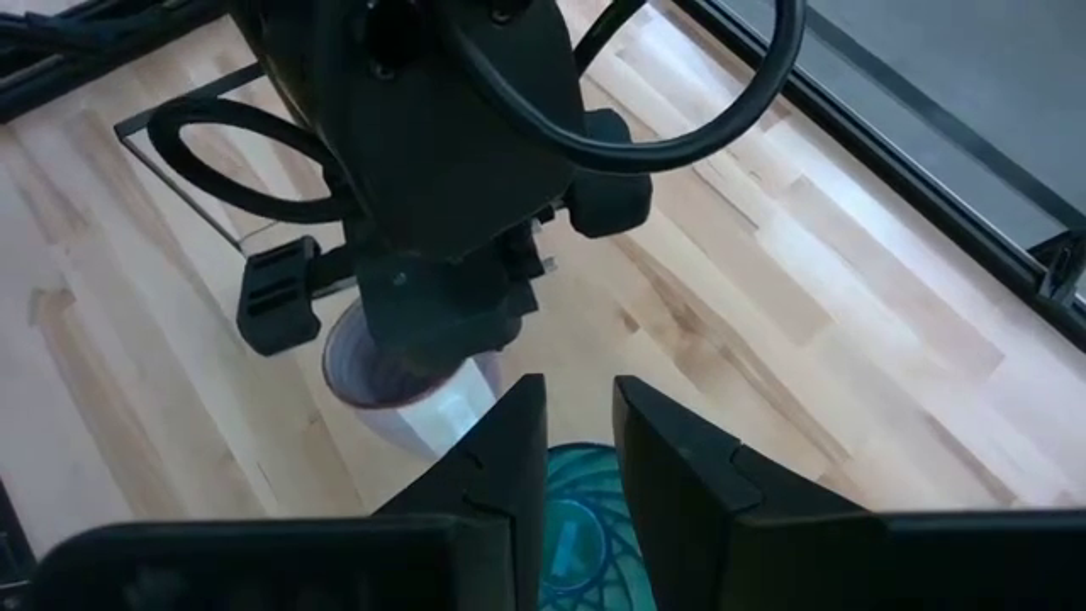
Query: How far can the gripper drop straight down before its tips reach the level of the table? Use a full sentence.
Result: The fingertips are 32.6 centimeters off the table.
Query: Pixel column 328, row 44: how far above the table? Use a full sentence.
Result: Pixel column 328, row 44 is 35.0 centimeters above the table.
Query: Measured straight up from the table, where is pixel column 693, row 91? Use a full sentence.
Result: Relative to the table, the height of pixel column 693, row 91 is 0.0 centimeters.
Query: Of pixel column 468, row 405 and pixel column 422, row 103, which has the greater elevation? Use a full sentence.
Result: Of pixel column 468, row 405 and pixel column 422, row 103, pixel column 422, row 103 is higher.
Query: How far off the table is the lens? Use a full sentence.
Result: The lens's height over the table is 43.4 centimeters.
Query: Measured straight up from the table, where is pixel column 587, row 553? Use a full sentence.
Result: Measured up from the table, pixel column 587, row 553 is at 5.6 centimeters.
